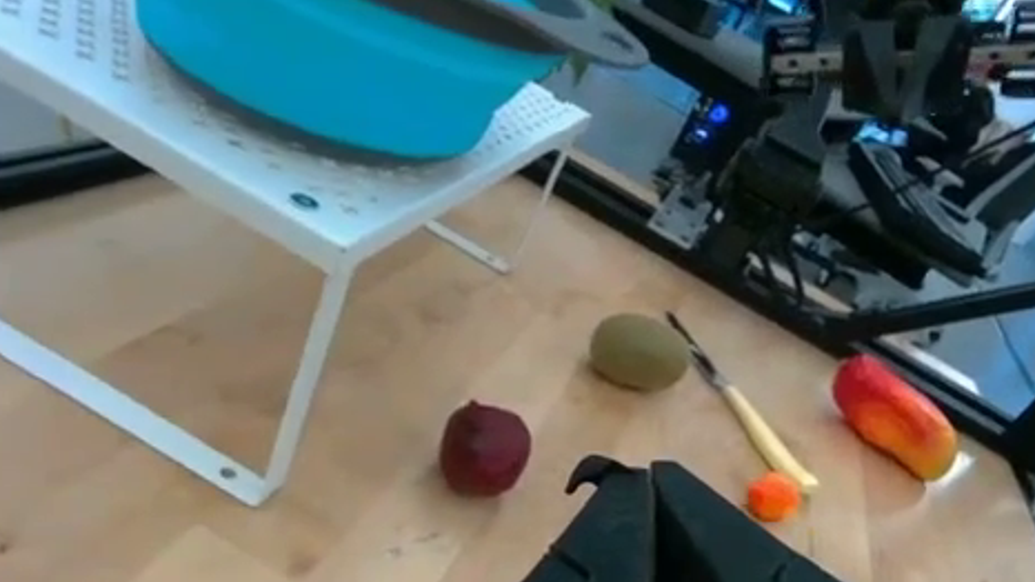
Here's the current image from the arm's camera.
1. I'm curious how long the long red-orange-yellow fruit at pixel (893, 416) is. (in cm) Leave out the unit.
11.4
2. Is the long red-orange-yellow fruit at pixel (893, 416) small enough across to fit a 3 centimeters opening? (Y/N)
N
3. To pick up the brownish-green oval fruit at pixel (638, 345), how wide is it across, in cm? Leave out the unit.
6.9
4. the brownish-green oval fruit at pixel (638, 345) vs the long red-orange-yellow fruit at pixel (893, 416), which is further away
long red-orange-yellow fruit
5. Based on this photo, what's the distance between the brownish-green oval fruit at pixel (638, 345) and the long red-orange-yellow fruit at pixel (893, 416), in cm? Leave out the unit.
24.7
